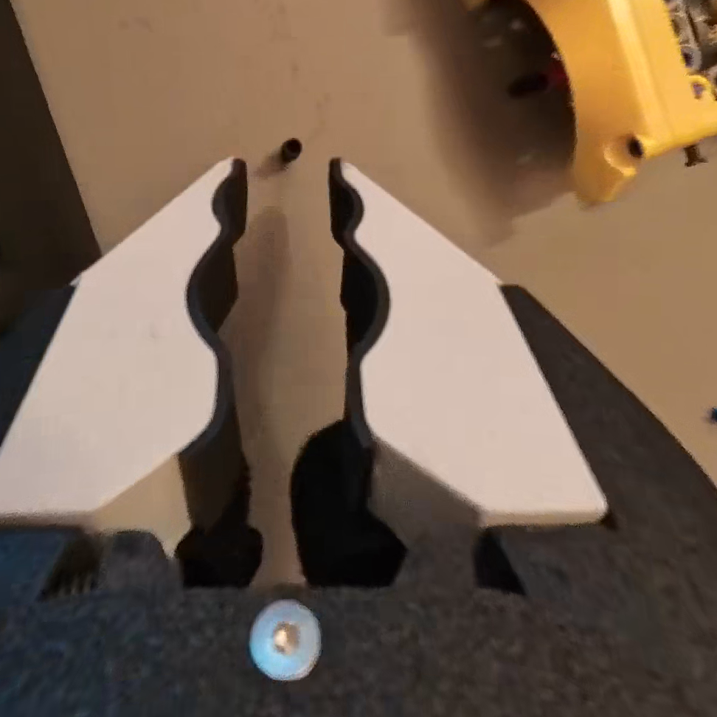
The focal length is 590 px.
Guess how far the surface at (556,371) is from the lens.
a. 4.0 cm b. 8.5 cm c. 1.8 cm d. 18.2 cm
b.
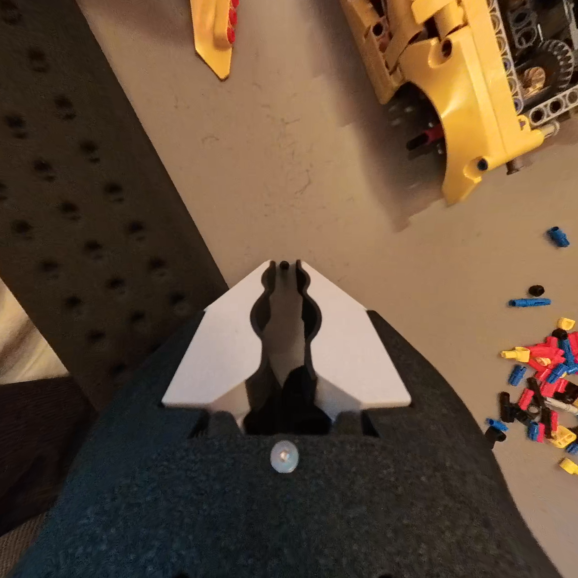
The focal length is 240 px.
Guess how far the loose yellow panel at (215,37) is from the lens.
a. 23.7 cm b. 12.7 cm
b.
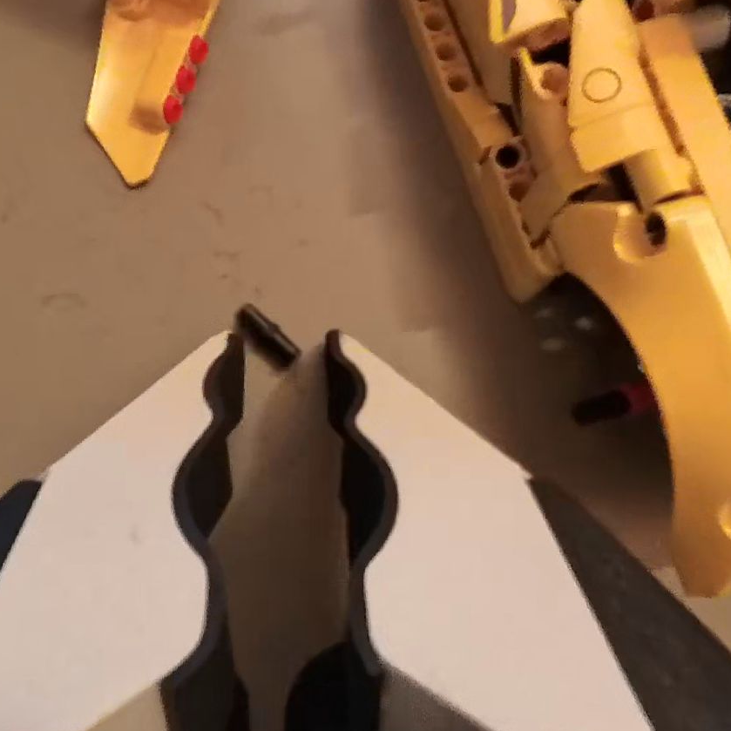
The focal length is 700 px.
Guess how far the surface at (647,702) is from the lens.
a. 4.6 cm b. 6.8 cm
b.
